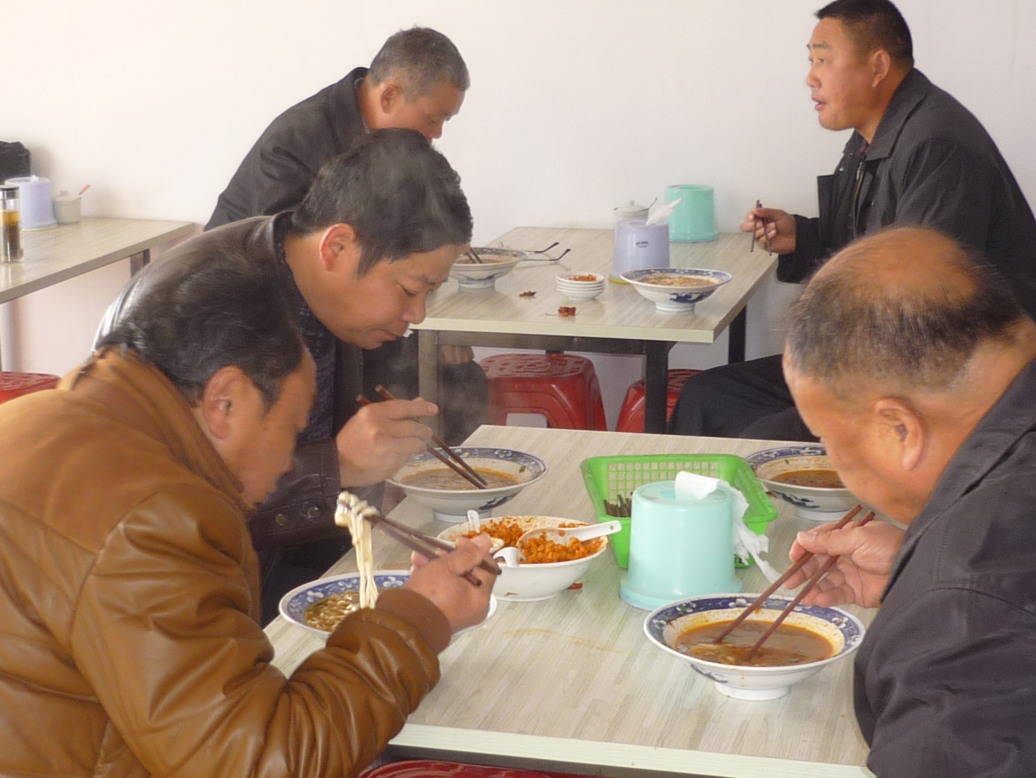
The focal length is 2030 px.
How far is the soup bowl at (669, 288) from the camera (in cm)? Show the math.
Endpoints: (621, 277), (731, 277)
Physical size ~ 22.4 cm
Apparent size = 731 - 621 = 110 px
Depth = focal length * physical size / apparent size = 2030 * 22.4 / 110 = 413.4 cm
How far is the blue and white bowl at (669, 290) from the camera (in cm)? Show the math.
Endpoints: (620, 276), (731, 276)
Physical size ~ 22.6 cm
Apparent size = 731 - 620 = 111 px
Depth = focal length * physical size / apparent size = 2030 * 22.6 / 111 = 413.3 cm
